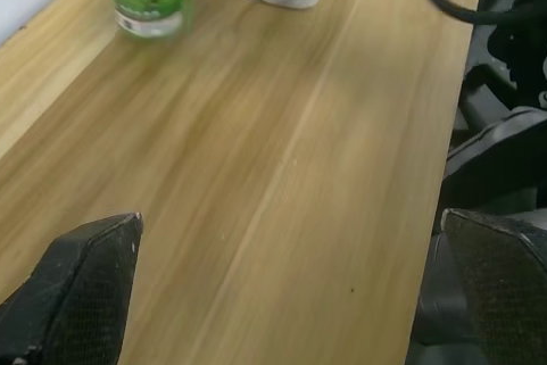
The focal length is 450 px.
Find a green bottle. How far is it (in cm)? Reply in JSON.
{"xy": [150, 14], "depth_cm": 27.9}
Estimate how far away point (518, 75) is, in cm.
97.5
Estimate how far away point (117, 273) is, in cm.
8.6
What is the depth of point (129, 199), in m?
0.257
